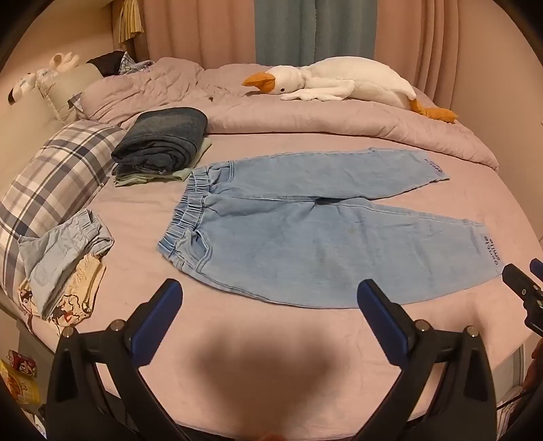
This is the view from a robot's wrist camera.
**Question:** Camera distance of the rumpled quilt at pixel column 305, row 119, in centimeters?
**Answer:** Approximately 54.3 cm.

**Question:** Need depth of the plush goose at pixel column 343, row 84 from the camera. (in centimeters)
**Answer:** Approximately 60.2 cm.

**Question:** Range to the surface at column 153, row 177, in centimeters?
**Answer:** Approximately 43.8 cm.

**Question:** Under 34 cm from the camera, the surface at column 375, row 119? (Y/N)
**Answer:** N.

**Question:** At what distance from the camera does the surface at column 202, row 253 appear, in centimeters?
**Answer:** Approximately 29.3 cm.

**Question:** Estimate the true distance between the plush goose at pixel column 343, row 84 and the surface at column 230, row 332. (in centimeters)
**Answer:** Approximately 79.2 cm.

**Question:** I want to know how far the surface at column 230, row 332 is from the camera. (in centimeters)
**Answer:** Approximately 22.7 cm.

